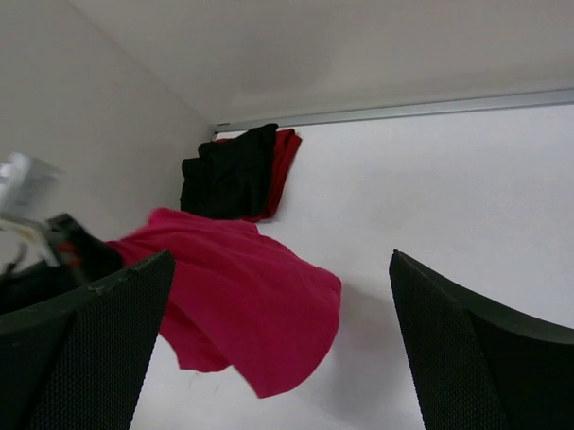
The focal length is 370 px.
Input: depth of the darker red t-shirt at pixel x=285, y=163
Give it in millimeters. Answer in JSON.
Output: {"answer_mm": 747}
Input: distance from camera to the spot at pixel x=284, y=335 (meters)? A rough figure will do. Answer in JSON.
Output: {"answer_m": 0.36}
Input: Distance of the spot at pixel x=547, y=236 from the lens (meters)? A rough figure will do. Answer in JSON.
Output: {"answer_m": 0.44}
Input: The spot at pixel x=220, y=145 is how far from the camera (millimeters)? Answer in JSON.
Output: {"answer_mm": 819}
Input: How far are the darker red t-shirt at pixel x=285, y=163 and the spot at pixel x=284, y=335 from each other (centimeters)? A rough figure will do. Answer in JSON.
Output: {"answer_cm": 45}
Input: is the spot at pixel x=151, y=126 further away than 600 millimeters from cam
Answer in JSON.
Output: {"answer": true}
